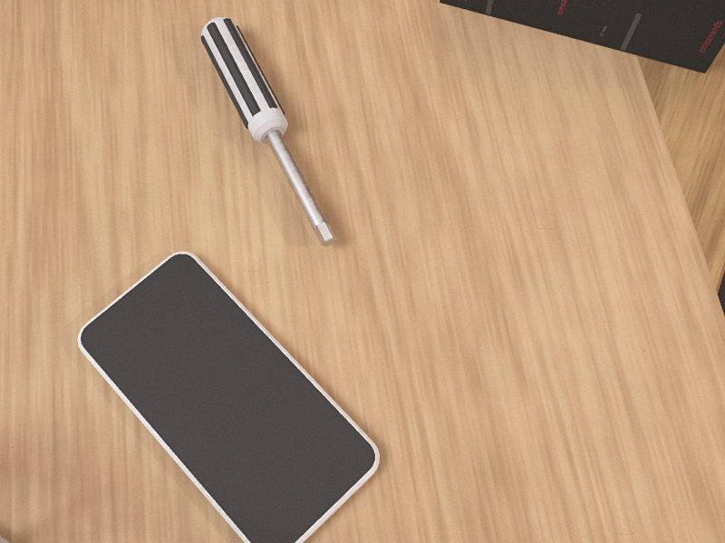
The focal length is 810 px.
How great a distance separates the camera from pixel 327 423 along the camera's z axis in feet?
1.24

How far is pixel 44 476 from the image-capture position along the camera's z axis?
14.90 inches

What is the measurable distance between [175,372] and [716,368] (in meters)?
0.26

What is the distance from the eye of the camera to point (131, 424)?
0.39 metres

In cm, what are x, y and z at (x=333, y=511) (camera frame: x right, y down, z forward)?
(-1.3, 10.8, 36.6)

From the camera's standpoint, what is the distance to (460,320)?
0.41 metres

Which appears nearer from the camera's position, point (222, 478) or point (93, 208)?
point (222, 478)

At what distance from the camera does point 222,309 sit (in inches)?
15.74

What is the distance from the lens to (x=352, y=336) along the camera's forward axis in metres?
0.40

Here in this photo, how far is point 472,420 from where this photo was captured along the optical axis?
1.270 ft

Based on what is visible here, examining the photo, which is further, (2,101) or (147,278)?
(2,101)

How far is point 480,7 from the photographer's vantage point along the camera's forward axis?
1.542 ft

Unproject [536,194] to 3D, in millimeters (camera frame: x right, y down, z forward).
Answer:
(92, -41, 432)

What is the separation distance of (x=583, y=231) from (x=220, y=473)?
0.22 m

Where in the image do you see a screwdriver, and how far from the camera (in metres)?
[260,110], 0.427 metres

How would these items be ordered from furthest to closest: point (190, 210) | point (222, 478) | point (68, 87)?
point (68, 87)
point (190, 210)
point (222, 478)

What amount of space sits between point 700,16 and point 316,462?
0.30m

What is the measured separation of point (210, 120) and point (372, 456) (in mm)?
205
